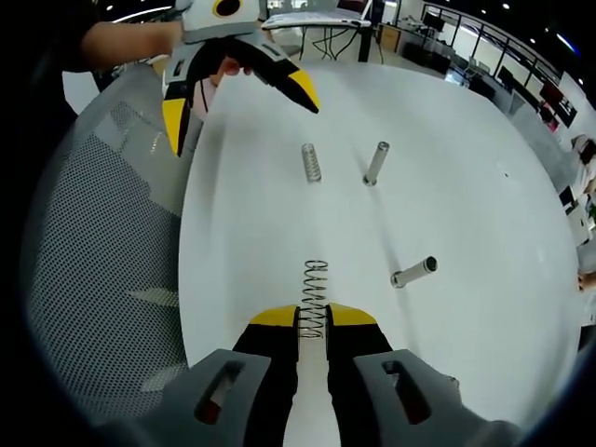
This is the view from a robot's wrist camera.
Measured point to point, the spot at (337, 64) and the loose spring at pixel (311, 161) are 43.1 centimetres apart.
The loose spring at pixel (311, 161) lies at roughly 22.1 centimetres from the camera.
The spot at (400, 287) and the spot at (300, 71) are 23.3 centimetres apart.
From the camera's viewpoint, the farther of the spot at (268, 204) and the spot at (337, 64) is the spot at (337, 64).
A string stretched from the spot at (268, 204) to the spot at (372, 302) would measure 13.8 centimetres.
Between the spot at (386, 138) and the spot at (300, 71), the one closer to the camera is the spot at (300, 71).
